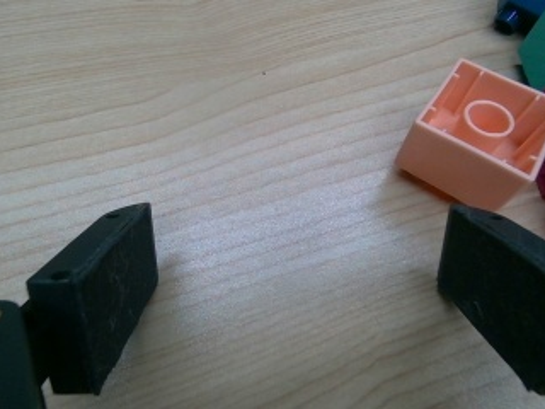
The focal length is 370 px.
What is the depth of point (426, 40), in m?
0.150
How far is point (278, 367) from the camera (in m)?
0.092
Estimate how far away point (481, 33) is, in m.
0.152
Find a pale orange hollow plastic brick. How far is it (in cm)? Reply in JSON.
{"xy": [481, 133], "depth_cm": 9.8}
